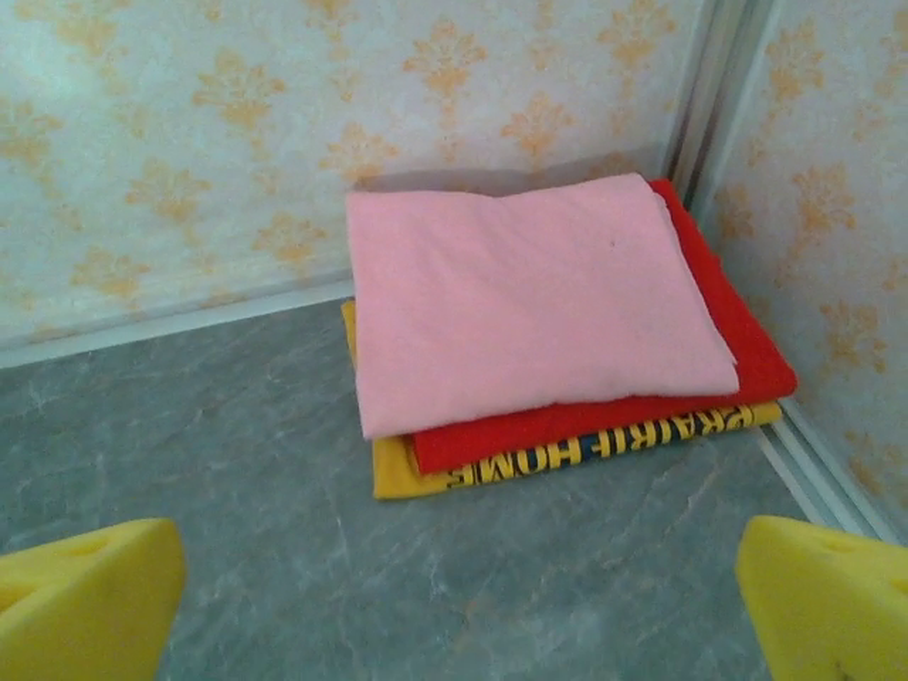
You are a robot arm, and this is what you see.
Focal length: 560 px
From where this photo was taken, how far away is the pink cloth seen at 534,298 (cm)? 36.1
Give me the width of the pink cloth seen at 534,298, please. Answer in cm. 22.6
